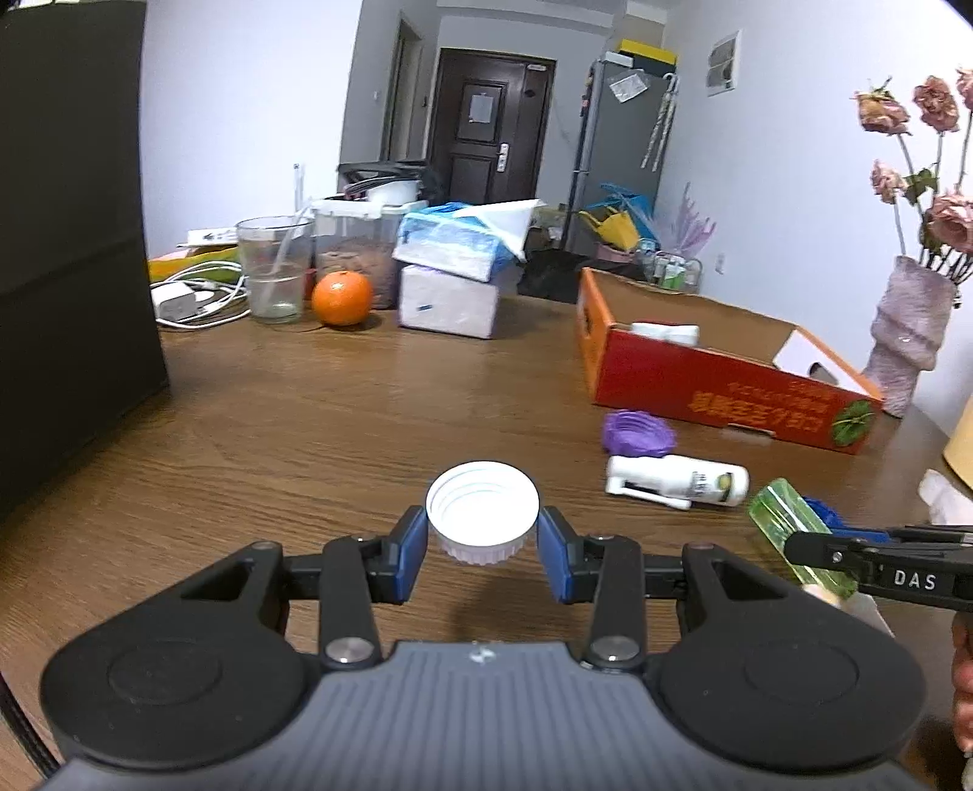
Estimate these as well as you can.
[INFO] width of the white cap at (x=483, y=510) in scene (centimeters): 3.8
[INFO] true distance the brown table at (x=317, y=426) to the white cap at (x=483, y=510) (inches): 7.4
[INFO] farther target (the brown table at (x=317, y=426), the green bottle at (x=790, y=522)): brown table
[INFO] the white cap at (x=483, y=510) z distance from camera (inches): 6.1
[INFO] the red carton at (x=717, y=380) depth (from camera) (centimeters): 35.1
